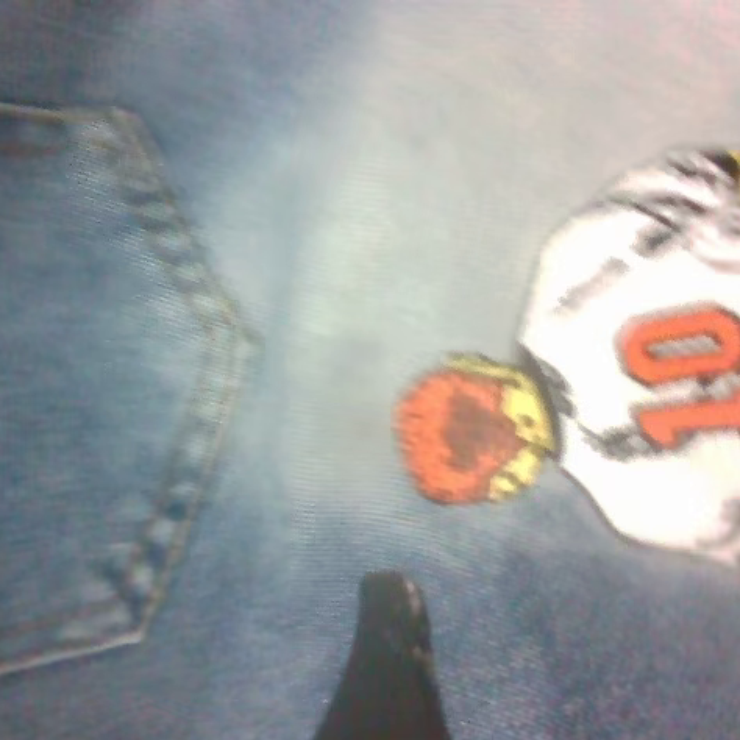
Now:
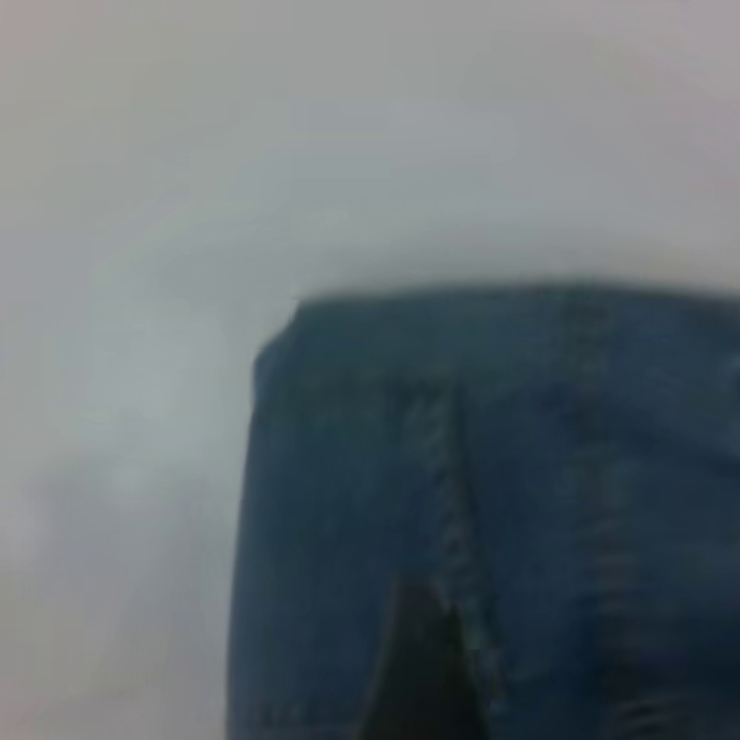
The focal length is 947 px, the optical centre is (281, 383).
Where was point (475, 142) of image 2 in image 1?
out of view
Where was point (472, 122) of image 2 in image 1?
out of view
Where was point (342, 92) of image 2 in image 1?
out of view
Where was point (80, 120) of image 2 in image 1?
out of view
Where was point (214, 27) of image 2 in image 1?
out of view
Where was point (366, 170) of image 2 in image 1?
out of view
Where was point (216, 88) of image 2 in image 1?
out of view
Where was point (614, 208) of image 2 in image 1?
out of view
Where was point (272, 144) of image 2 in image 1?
out of view
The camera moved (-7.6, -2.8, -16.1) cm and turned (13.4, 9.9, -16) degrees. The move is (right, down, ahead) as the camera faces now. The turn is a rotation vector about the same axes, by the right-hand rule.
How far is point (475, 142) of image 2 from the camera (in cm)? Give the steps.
Same point in image 1: out of view, so can't triangulate
Depth by eye: about 42.5 cm
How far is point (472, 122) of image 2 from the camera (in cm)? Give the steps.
Same point in image 1: out of view, so can't triangulate
Depth by eye: about 42.9 cm
